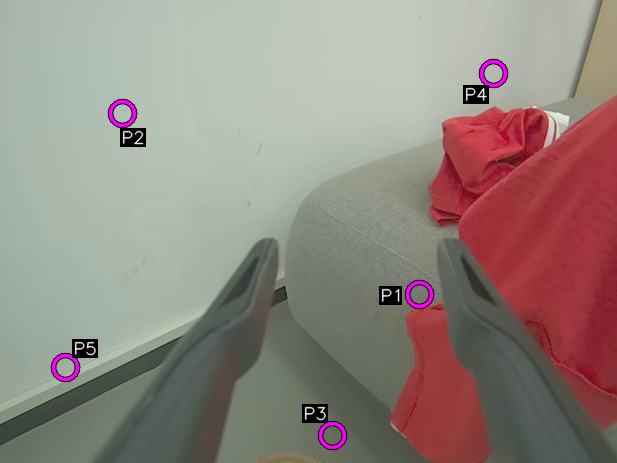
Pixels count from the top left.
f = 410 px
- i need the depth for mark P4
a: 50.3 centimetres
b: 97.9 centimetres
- b
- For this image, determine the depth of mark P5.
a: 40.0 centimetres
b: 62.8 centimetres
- b
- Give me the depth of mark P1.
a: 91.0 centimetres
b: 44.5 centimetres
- b
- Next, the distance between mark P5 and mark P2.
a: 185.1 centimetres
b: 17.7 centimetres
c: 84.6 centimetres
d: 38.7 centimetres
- d
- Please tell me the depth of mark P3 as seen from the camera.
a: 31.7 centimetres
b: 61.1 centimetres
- b
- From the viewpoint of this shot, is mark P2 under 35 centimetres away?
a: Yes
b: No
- b
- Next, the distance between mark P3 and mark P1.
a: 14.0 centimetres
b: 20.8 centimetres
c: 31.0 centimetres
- c
